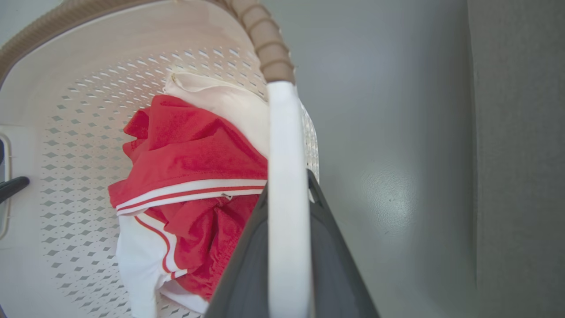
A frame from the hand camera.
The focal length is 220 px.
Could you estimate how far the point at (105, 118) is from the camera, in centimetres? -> The camera is 22.8 cm from the point at (105, 118).
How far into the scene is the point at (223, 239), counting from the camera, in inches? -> About 7.0 in from the camera.
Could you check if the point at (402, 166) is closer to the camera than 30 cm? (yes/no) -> yes
